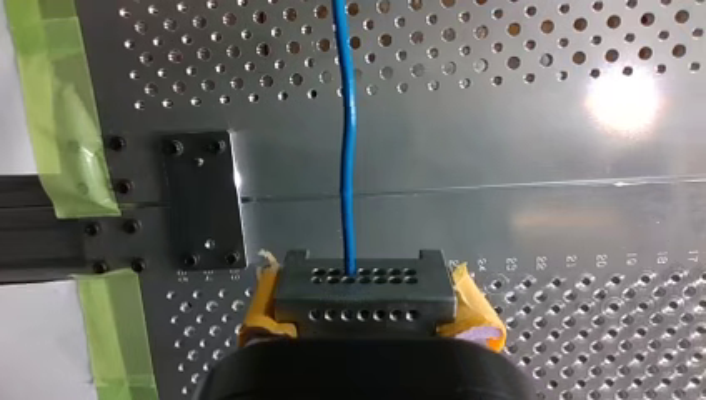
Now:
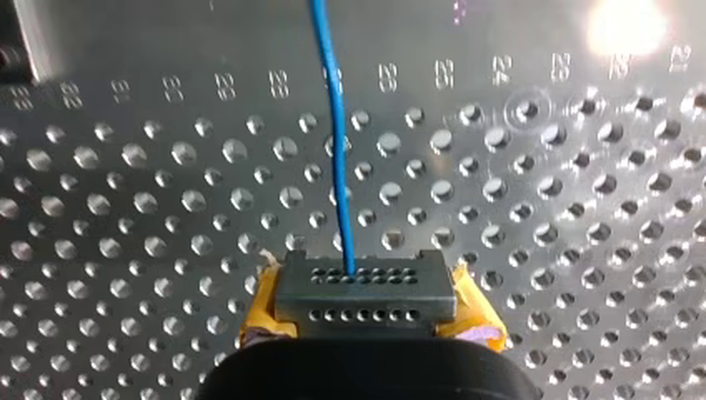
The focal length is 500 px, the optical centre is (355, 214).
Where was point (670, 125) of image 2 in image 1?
[570, 293]
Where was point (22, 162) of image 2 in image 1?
[229, 306]
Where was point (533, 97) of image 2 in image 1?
[499, 278]
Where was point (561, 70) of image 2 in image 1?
[512, 266]
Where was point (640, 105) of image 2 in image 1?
[553, 283]
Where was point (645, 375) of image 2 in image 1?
out of view
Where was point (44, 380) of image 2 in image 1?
out of view
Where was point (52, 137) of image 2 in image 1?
[247, 294]
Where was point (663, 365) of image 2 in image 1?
out of view
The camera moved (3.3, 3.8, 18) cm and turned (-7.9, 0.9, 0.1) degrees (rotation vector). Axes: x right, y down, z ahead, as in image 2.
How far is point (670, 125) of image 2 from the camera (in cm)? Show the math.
Same point in image 1: (570, 293)
Lens distortion: small
Without the rotation = (570, 293) rotated by (7.9, -0.9, -0.1) degrees = (558, 223)
Disparity in x = 558 - 670 = -112 px
Pixels from centre = 558 - 355 = 203 px
Depth = (focal length * move right - pixels from centre * move ahead) / disparity = (500 * 3.3 - 203 * 18) / (-112) = (1650 - 3654) / (-112) = -2004 / (-112) = 17.9 cm
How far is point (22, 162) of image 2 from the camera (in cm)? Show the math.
Same point in image 1: (229, 306)
Lens distortion: small
Without the rotation = (229, 306) rotated by (7.9, -0.9, -0.1) degrees = (223, 237)
Disparity in x = 223 - 22 = 201 px
Pixels from centre = 223 - 355 = -132 px
Depth = (focal length * move right - pixels from centre * move ahead) / disparity = (500 * 3.3 - (-132) * 18) / 201 = (1650 - (-2376)) / 201 = 4026 / 201 = 20.0 cm
